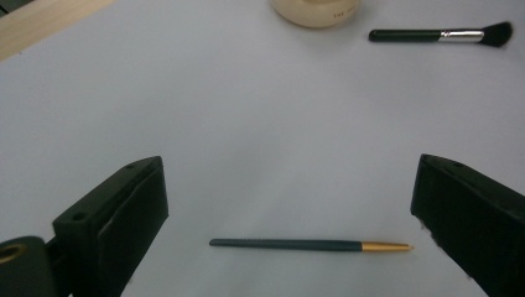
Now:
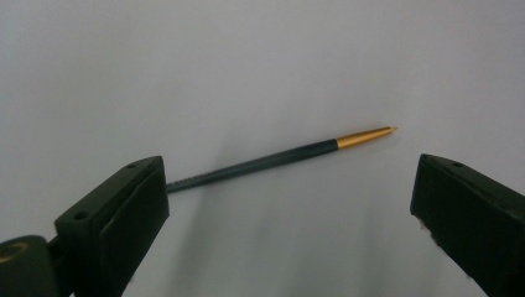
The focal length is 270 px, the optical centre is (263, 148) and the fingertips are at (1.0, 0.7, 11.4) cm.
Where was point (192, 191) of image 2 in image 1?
[226, 249]
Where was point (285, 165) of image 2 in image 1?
[314, 250]
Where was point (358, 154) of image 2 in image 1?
[378, 259]
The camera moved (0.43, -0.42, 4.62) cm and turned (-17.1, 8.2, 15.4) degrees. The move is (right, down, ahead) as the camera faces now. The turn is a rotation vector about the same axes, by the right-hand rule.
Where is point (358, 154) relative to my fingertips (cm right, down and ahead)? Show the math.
Match in image 1: (378, 259)
Lens distortion: small
With the camera's turn undone = (378, 259) rotated by (17.1, -8.2, -15.4) degrees = (342, 145)
Disparity in x = 342 − 358 = -16 px
Pixels from centre = 342 − 263 = 79 px
Depth = (focal length × move right − pixels from centre × move ahead) / disparity = (270 × 0.43 − 79 × 4.62) / (-16) = (116.1 − 364.98) / (-16) = -248.88 / (-16) = 15.6 cm
Right of the camera = (x − centre x) × depth / focal length = (358 − 263) × 15.6 / 270 = 5.5 cm
Down from the camera = (y − centre y) × depth / focal length = (154 − 148) × 15.6 / 270 = 0.3 cm
Offset = (right, down, depth) − fingertips = (5.5, 0.3, 15.6) − (1.0, 0.7, 11.4) = (4.5, -0.4, 4.2) cm
Would the fingertips close on that exact spot? no
